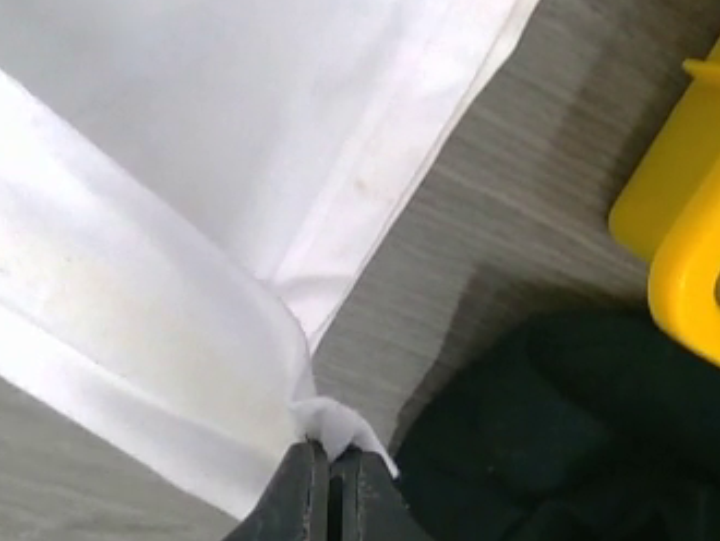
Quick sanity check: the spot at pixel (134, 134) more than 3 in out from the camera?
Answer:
yes
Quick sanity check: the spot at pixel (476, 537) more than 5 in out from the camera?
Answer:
yes
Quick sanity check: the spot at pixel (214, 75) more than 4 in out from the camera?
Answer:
yes
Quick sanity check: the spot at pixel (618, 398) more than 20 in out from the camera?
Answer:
no
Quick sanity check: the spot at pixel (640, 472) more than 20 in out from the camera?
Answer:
no
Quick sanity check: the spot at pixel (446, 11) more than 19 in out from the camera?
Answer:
no
